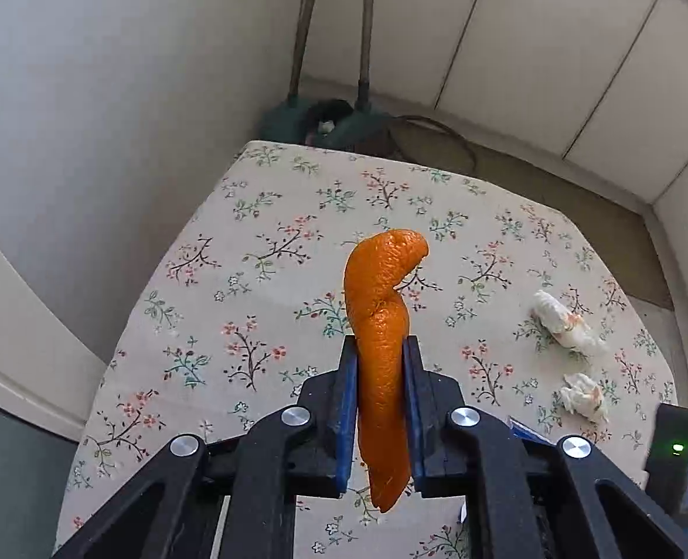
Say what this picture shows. A black gripper holds a long, bumpy orange object above a surface covered in flower-print fabric.
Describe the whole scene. A two-fingered gripper is holding a twisted orange object upright over a pale surface printed with small sprigs and flowers. Two crumpled white pieces lie on the right side of the surface. Behind it are pale walls or panels, and something dark green with two upright poles stands at the far edge.
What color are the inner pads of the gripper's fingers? Dark blue
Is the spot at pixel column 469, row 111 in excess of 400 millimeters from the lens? Yes.
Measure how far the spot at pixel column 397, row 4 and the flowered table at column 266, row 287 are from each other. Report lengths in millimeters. Roughly 725 millimeters.
